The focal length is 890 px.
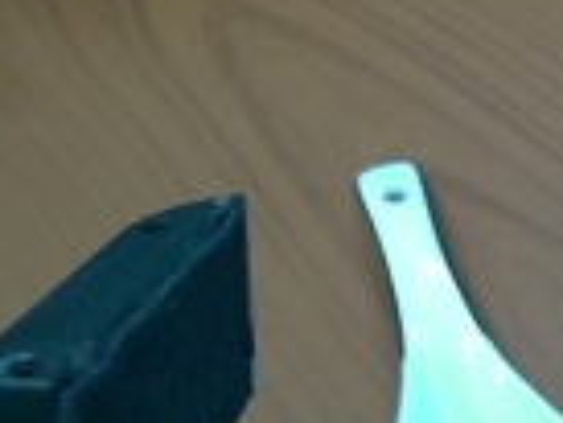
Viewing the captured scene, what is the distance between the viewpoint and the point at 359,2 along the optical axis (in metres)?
0.306

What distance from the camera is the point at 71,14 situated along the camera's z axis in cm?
33.6

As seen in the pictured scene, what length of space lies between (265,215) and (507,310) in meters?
0.073

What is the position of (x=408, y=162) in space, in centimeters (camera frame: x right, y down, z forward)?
(3.6, -1.4, 24.7)

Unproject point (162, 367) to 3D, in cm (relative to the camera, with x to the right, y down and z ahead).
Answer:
(-0.9, 1.3, 8.1)

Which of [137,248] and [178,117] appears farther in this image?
[178,117]

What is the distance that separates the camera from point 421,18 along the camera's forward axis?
0.292 m

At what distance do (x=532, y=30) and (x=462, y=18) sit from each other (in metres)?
0.025

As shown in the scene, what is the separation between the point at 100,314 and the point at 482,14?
9.22 inches

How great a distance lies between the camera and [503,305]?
0.678ft

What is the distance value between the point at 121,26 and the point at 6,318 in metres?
0.121

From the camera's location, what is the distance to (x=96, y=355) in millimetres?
73

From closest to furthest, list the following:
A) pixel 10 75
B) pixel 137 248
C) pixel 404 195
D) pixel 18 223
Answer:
pixel 137 248
pixel 404 195
pixel 18 223
pixel 10 75

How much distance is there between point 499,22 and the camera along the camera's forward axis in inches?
11.09

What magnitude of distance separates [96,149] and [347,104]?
0.074 meters

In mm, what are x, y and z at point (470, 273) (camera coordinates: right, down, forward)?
(46, 15, 216)

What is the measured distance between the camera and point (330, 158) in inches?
10.06

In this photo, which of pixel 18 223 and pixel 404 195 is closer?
pixel 404 195

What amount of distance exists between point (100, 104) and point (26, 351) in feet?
0.751

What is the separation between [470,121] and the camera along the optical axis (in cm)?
25.3

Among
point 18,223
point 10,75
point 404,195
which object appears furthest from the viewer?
point 10,75

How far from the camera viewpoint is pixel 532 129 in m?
0.244

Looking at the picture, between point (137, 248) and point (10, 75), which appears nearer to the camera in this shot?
point (137, 248)
